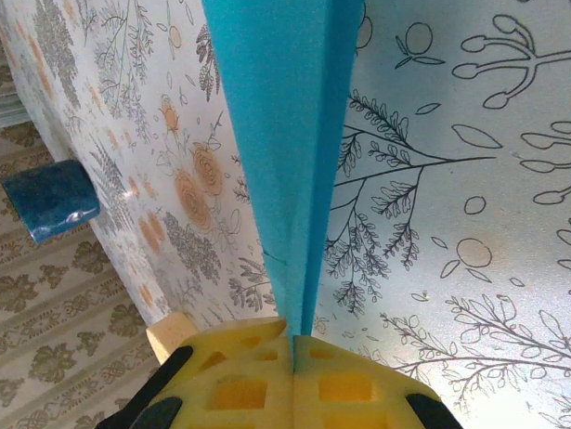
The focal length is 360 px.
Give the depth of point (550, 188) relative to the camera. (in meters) Estimated at 0.07 m.
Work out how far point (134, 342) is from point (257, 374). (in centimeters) Just about 72 cm.
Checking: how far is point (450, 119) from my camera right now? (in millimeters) Its depth is about 84 mm.
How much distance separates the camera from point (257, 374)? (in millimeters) It's 70 mm away.
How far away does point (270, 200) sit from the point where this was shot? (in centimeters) Looks like 14 cm.
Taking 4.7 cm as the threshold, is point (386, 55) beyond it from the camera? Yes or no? yes
